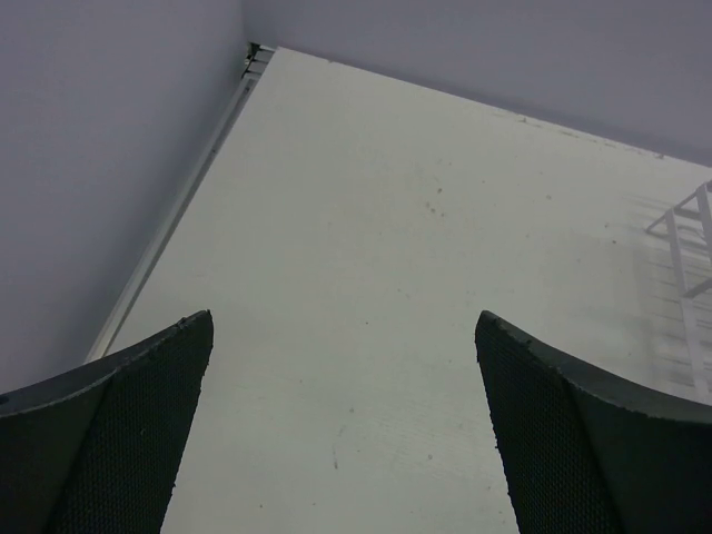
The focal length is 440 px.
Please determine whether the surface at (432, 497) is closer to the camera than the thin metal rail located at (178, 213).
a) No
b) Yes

b) Yes

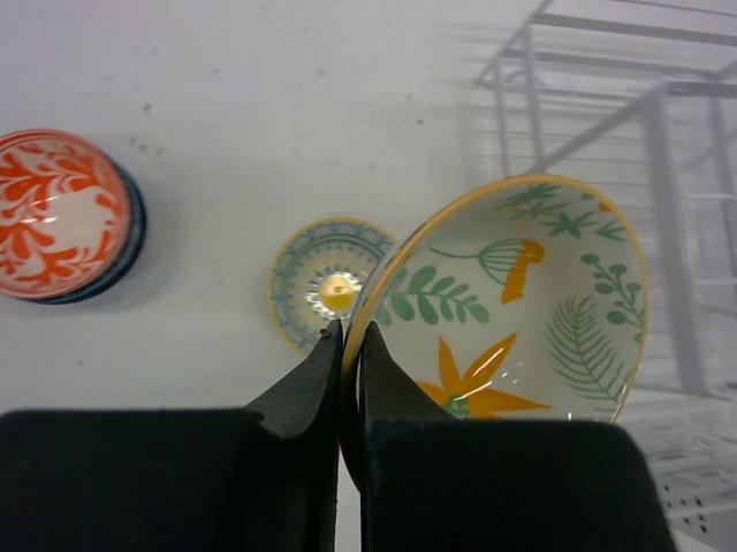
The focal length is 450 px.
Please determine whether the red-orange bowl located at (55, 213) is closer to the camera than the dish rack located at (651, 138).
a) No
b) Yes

a) No

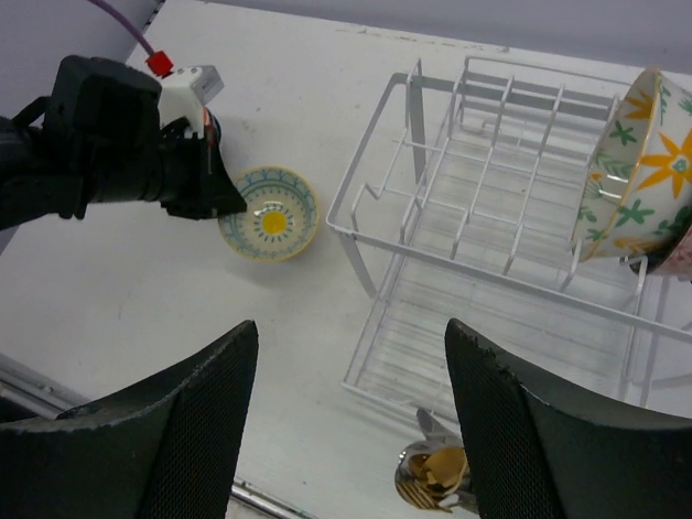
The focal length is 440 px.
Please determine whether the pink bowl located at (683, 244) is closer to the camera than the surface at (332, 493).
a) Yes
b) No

a) Yes

